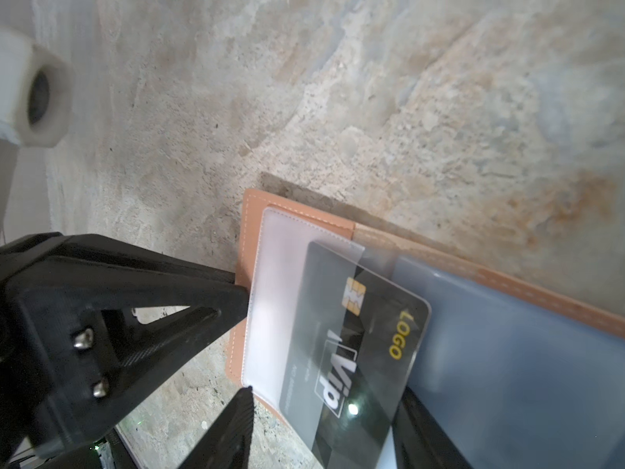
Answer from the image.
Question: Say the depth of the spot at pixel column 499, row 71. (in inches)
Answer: 3.0 in

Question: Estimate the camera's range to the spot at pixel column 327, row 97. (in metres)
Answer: 0.112 m

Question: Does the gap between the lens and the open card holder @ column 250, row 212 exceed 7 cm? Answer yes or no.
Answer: yes

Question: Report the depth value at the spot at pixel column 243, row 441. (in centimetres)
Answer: 7.6 cm

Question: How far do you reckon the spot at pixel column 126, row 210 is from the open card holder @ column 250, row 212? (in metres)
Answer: 0.175 m

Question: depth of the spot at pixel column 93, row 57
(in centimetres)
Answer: 25.9 cm

